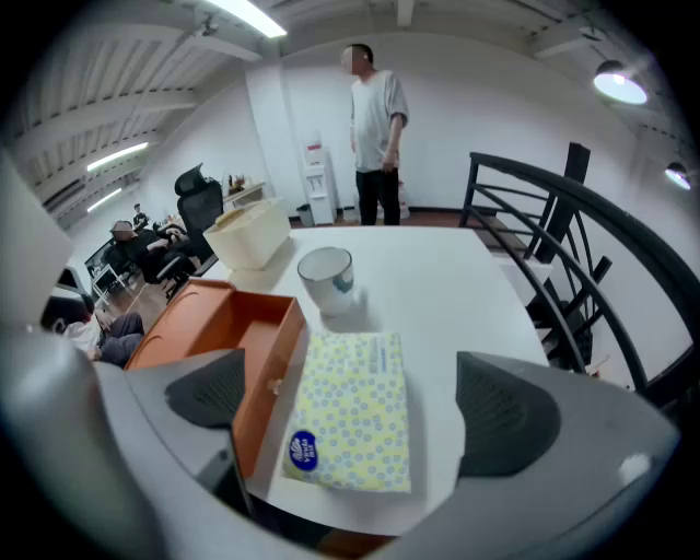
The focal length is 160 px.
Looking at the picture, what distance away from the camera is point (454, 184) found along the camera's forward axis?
6.679ft

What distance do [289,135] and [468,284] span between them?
291.4 cm

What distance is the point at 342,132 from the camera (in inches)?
74.91

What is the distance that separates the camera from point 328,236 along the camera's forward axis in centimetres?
48.9

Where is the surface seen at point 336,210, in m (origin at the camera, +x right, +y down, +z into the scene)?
(-0.227, -1.130, 2.680)

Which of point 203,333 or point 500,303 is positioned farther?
point 500,303

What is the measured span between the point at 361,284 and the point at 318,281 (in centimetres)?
13.1

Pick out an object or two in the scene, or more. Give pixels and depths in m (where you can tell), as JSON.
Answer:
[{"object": "tissue pack", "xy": [352, 421]}, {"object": "white table", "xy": [443, 279], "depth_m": 0.304}, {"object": "orange tray", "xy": [224, 329], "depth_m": 0.240}]

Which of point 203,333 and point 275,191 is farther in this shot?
point 275,191

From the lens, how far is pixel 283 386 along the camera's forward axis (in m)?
0.191

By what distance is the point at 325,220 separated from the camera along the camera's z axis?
2.502 m

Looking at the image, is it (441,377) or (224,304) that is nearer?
(441,377)

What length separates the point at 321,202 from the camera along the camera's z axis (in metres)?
2.313

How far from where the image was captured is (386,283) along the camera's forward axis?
315 mm

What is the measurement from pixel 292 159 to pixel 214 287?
107.96 inches

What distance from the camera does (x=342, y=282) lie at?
0.220 meters

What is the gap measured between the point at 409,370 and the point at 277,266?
0.373m

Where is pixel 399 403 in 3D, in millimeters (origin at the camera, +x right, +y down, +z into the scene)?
(38, 96, 105)
